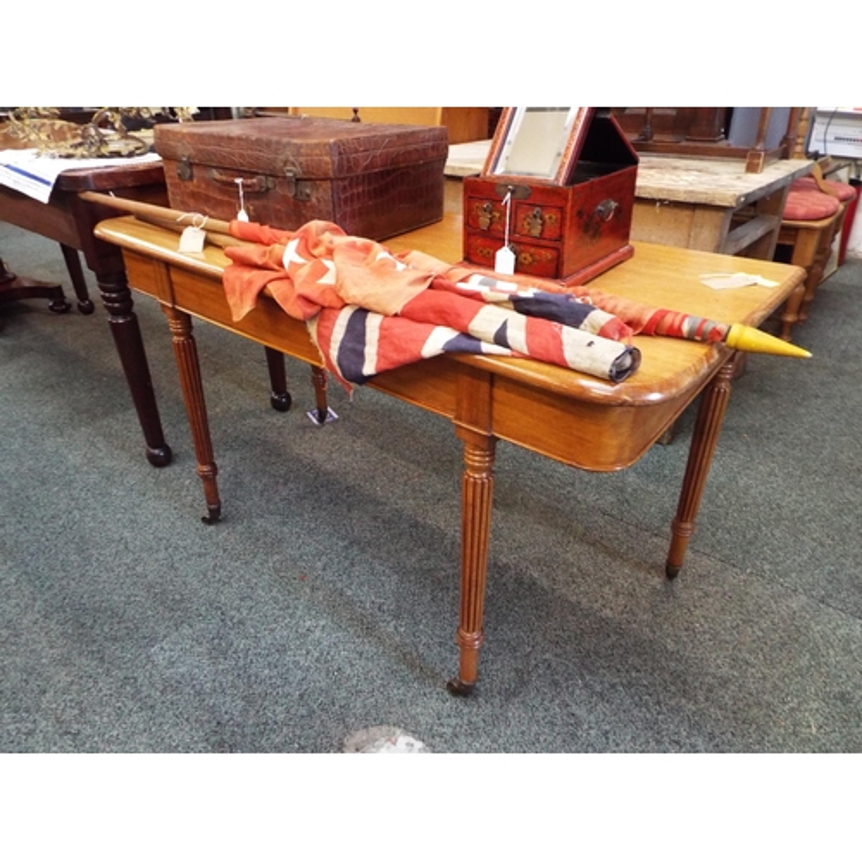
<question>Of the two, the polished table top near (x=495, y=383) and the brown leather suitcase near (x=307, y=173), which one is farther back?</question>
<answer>The brown leather suitcase.</answer>
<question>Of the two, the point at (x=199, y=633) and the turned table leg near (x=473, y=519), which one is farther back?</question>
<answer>The point at (x=199, y=633).</answer>
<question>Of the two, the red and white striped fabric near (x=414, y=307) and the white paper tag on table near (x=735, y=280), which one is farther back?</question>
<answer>The white paper tag on table.</answer>
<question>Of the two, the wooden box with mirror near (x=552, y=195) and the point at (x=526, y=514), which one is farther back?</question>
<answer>The point at (x=526, y=514).</answer>
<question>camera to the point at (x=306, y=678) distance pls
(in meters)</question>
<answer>2.181 m.</answer>
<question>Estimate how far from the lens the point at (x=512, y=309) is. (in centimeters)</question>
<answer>162.6 cm.</answer>
